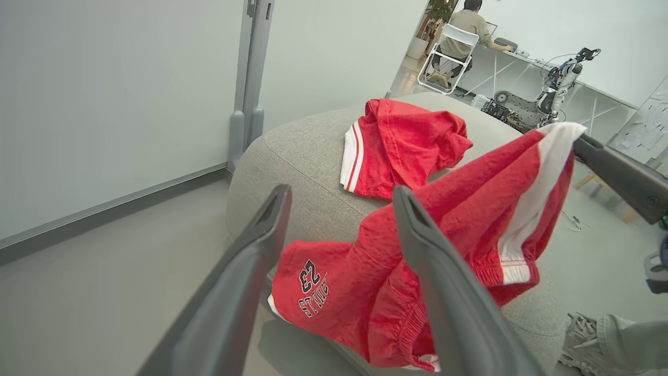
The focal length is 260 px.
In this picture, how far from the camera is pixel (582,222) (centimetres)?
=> About 174.0cm
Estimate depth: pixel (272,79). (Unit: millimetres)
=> About 716mm
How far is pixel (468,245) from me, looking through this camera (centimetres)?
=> About 20.4cm
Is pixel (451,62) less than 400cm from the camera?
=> Yes
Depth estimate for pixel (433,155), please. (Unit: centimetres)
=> About 36.6cm
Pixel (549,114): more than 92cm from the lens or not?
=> Yes
